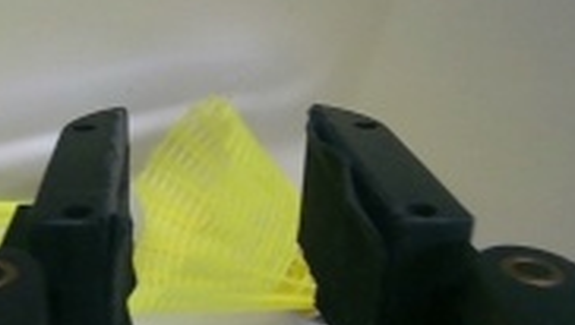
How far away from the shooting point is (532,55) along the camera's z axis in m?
0.157

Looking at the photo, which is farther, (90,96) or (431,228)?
(90,96)

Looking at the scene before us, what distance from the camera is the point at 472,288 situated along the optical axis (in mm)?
80

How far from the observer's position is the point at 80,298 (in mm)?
80

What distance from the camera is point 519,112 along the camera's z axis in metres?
0.165

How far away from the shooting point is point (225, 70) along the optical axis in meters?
0.230

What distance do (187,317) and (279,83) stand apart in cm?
8.4

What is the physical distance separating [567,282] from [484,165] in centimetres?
10.1

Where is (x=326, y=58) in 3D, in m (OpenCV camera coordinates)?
(0.012, -0.033, 0.228)

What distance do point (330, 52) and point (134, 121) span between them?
0.218 feet

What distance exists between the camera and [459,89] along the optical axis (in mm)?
182

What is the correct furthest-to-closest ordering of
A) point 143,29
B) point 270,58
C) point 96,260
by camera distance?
1. point 270,58
2. point 143,29
3. point 96,260

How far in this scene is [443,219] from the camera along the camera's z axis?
0.276 feet

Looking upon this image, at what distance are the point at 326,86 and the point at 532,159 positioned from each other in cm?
8.5

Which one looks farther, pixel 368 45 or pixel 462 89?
pixel 368 45

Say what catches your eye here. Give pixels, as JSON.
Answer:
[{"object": "yellow shuttlecock", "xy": [219, 206]}]

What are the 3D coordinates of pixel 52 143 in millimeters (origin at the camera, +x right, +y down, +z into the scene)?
(-75, -6, 211)

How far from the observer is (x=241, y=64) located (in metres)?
0.231
